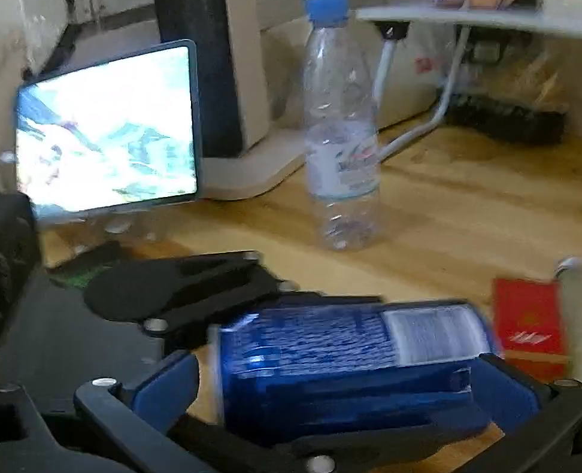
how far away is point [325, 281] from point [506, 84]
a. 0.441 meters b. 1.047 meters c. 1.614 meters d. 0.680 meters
a
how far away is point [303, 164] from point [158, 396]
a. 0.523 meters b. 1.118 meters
a
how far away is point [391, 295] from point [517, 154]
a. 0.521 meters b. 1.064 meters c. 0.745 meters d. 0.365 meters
d
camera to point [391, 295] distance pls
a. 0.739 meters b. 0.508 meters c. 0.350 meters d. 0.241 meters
c
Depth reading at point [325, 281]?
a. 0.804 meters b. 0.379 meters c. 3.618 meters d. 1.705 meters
b
